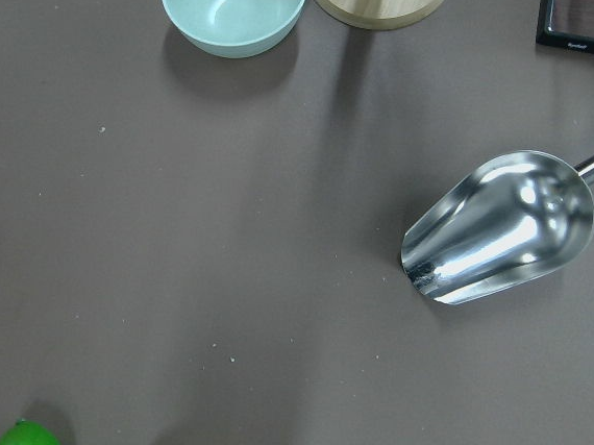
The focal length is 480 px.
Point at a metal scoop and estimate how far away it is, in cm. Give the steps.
Position in the image: (517, 220)
Edges: (483, 165), (524, 281)
Size in the image = sqrt((524 - 483)**2 + (281 - 165)**2) = 123 px
True size ~ 9.6 cm
Distance from the camera = focal length * true size / size in the image = 480 * 9.6 / 123 = 37.5 cm
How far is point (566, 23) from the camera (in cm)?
45.3
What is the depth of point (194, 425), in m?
0.387
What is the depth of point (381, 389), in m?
0.384
